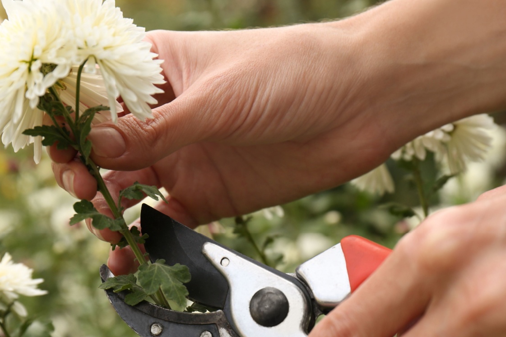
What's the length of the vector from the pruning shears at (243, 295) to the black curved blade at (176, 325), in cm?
Roughly 3.3 centimetres.
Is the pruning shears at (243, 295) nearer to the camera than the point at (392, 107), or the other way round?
The pruning shears at (243, 295).
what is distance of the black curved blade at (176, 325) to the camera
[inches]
Roughly 15.0 inches.
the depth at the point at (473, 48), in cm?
Roughly 48.7 centimetres.
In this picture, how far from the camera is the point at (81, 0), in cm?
Roughly 35.3 centimetres.
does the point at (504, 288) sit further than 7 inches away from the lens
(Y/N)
Y.
